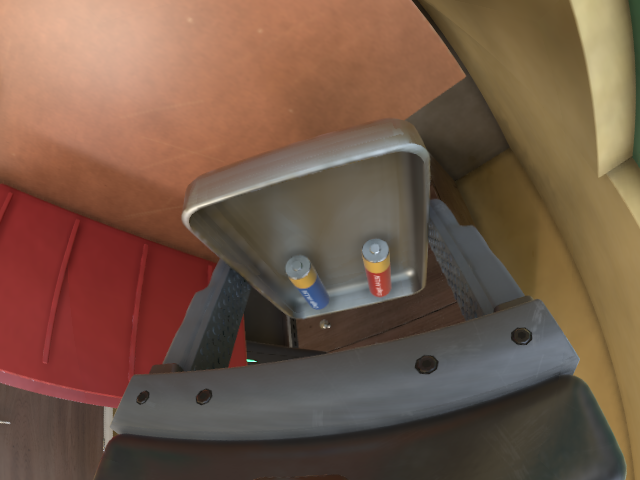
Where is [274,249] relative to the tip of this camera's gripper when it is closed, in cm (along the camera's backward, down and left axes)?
(-0.6, 0.3, 2.8)

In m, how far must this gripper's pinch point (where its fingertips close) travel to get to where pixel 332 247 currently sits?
0.012

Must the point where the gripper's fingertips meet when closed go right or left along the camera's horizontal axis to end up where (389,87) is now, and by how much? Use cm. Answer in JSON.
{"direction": "right", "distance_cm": 3.0}

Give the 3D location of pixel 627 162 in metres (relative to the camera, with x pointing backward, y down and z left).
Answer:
(-0.227, -0.084, -0.332)

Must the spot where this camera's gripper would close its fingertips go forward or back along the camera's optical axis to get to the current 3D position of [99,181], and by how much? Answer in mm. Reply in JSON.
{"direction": "forward", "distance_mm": 19}

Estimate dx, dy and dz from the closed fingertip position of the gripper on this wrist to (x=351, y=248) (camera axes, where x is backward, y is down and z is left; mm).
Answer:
(-15, 3, -11)

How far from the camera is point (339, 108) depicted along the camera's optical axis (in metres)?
0.160

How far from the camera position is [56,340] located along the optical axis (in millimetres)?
143

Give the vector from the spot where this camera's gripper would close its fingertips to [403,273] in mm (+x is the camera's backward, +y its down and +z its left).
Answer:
(-48, 20, -48)

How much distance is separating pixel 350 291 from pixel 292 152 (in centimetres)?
12.7

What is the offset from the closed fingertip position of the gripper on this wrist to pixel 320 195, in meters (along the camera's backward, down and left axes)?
(0.024, -0.020, 0.005)

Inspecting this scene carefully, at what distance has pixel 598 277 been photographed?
546 millimetres

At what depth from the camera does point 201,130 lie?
15.9 centimetres

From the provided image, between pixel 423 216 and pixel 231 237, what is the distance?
0.084 meters

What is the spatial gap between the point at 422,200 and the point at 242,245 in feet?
0.279

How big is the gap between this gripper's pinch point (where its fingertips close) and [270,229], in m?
0.030

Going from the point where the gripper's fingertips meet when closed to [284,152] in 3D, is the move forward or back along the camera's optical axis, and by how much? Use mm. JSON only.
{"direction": "back", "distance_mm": 51}

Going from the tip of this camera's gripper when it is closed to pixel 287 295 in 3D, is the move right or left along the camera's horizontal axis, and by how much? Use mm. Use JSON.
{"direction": "left", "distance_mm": 26}

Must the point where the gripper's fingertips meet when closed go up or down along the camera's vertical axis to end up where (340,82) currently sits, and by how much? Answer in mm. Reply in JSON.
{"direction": "up", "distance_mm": 80}

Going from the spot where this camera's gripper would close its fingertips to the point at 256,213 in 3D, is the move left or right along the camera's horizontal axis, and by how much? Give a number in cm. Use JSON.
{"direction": "left", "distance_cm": 3.3}
